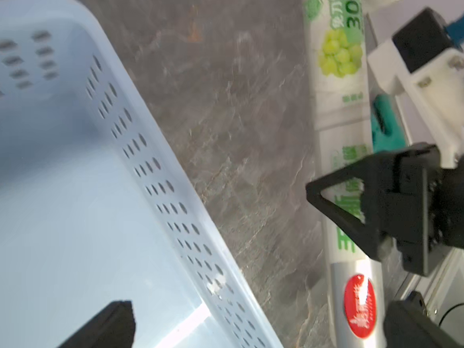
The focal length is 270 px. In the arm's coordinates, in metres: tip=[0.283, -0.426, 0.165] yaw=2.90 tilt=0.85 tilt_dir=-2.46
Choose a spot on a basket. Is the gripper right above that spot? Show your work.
Basket: at (37, 212)
Going straight down, the gripper lands at: (151, 260)
Gap right in the picture ~ -0.074 m
Gap up in the picture ~ 0.035 m
Picture right, in the arm's axes = (cos(yaw), sin(yaw)) = (cos(2.90), sin(2.90)) = (-0.971, 0.239)
Picture up, in the arm's axes = (-sin(yaw), cos(yaw)) = (-0.239, -0.971)
Move = gap right * picture right + gap up * picture up = -0.074 * (-0.971, 0.239) + 0.035 * (-0.239, -0.971) = (0.063, -0.052) m
Target = tip + move = (0.283, -0.426) + (0.063, -0.052) = (0.346, -0.478) m
Distance to move = sqrt(0.063**2 + (-0.052)**2) = 0.082 m
Lined up (within 0.02 m)? 0.082 >= 0.02, so no
